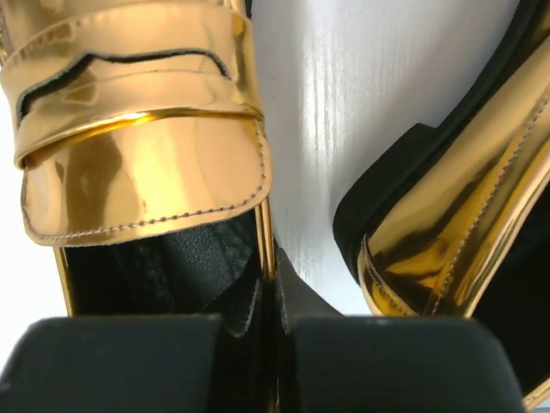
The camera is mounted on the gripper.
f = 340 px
> Checking: how far is the gold loafer near <137, 155> from my camera right now? No need to be exact. Tell me briefly.
The estimated depth of the gold loafer near <137, 155> from the camera is 8 cm.
> Checking: how far is the spot at <491, 17> from my camera right now? No need to be exact. Tell me briefly.
The estimated depth of the spot at <491, 17> from the camera is 14 cm.
> Checking: how far is the spot at <272, 289> from my camera right now? No need to be exact. Tell me briefly.
The estimated depth of the spot at <272, 289> from the camera is 10 cm.
> Checking: how far is the spot at <363, 357> from my camera right now? No need to be exact. Tell me briefly.
The estimated depth of the spot at <363, 357> from the camera is 3 cm.
